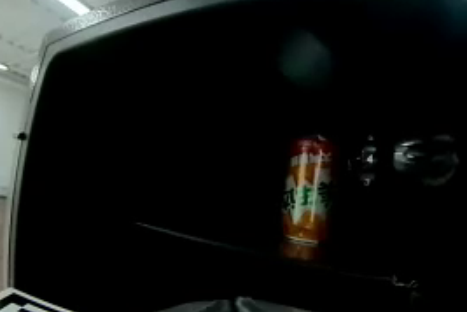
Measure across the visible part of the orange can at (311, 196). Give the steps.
Physical span ≈ 4.9 cm
Opposite edges: (284, 194), (327, 198)
Span in the image = √((327 − 284)² + (198 − 194)²) = 43 px
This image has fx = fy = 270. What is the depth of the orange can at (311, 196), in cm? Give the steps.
Distance = focal length × physical span ÷ span in the image = 270 × 4.9 ÷ 43 = 30.8 cm
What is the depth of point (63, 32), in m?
0.22
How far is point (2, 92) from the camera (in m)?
4.26
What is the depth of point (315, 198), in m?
0.28
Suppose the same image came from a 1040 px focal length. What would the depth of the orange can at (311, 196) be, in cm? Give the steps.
Distance = focal length × physical span ÷ span in the image = 1040 × 4.9 ÷ 43 = 118.5 cm
